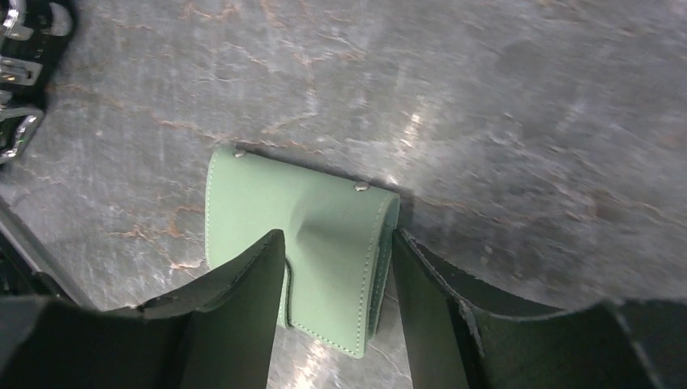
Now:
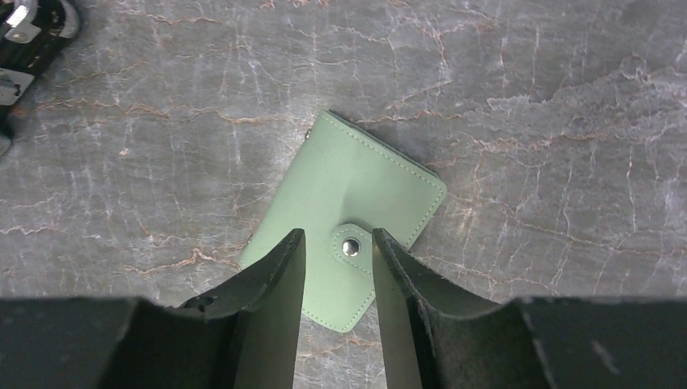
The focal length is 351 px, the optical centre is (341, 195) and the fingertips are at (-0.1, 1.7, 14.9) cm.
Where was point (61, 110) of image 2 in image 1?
[67, 92]
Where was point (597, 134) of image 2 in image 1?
[454, 204]
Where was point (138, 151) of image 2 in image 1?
[106, 134]
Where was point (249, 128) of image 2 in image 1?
[169, 130]
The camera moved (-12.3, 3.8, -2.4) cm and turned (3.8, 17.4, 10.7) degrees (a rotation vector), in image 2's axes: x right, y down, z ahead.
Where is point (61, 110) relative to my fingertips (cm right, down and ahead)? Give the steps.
Match in image 1: (67, 92)
Lens distortion: small
With the camera's turn undone = (67, 92) rotated by (-3.8, -17.4, -10.7) degrees = (-180, 166)
Shift in x = -180 - 61 = -241 px
Pixels from centre = -180 - 341 = -521 px
Depth = (focal length · move right - pixels from centre · move ahead) / shift = (351 · (-12.3) - (-521) · (-2.4)) / (-241) = (-4317.3 - 1250.4) / (-241) = -5567.7 / (-241) = 23.1 cm
Right of the camera ≈ -18.7 cm
Down from the camera ≈ -5.7 cm
Offset = (right, down, depth) - fingertips = (-18.7, -5.7, 23.1) - (-0.1, 1.7, 14.9) = (-18.6, -7.4, 8.2) cm
Between the fingers? no
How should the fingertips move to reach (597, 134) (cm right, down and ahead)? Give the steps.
Match in image 1: (454, 204)
Lens distortion: small
With the camera's turn undone = (454, 204) rotated by (-3.8, -17.4, -10.7) degrees = (346, 216)
Shift in x = 346 - 597 = -251 px
Pixels from centre = 346 - 341 = 5 px
Depth = (focal length · move right - pixels from centre · move ahead) / shift = (351 · (-12.3) - 5 · (-2.4)) / (-251) = (-4317.3 - (-12)) / (-251) = -4305.3 / (-251) = 17.2 cm
Right of the camera ≈ 12.7 cm
Down from the camera ≈ -3.0 cm
Offset = (right, down, depth) - fingertips = (12.7, -3.0, 17.2) - (-0.1, 1.7, 14.9) = (12.8, -4.7, 2.3) cm
Between the fingers? no
